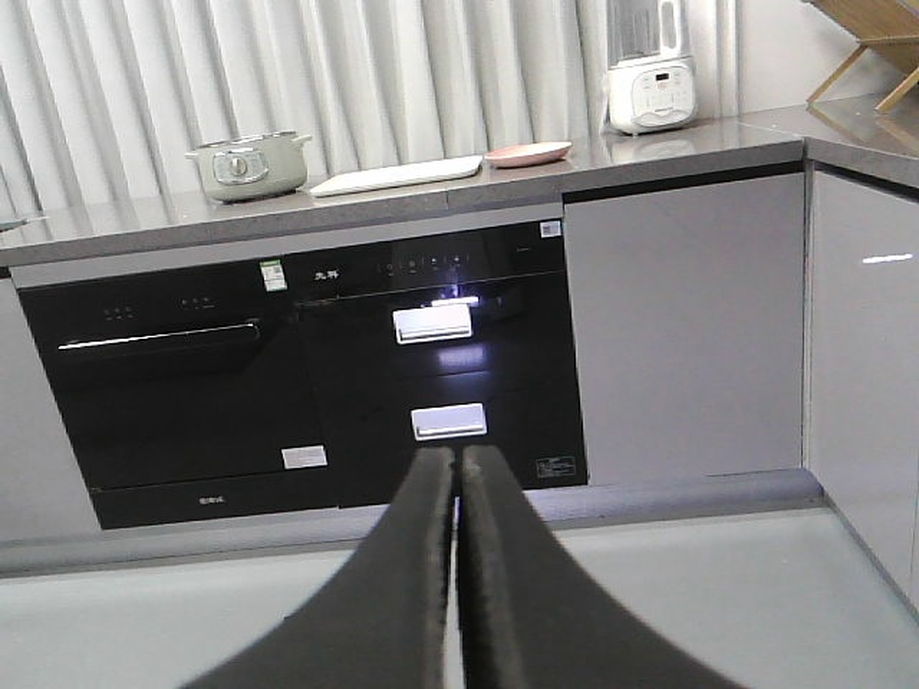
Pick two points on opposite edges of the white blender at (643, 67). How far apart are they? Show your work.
Actual size ≈ 19.2 cm
Edge pixels: (610, 67), (692, 67)
Apparent size = 692 - 610 = 82 px
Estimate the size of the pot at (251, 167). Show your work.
Actual size ≈ 23.9 cm
Edge pixels: (200, 175), (304, 159)
Apparent size = √((304 - 200)² + (175 - 159)²) = 105 px
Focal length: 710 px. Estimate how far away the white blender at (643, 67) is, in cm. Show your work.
Depth = focal length × actual size / apparent size = 710 × 19.2 / 82 = 166.2 cm
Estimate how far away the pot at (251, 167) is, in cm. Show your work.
Depth = focal length × actual size / apparent size = 710 × 23.9 / 105 = 161.6 cm
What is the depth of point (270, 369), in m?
1.579
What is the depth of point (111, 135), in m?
2.094
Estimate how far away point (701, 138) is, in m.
1.550
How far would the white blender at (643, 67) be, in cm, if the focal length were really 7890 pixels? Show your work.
Depth = focal length × actual size / apparent size = 7890 × 19.2 / 82 = 1847.4 cm
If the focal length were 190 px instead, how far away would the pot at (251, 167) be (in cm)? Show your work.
Depth = focal length × actual size / apparent size = 190 × 23.9 / 105 = 43.2 cm
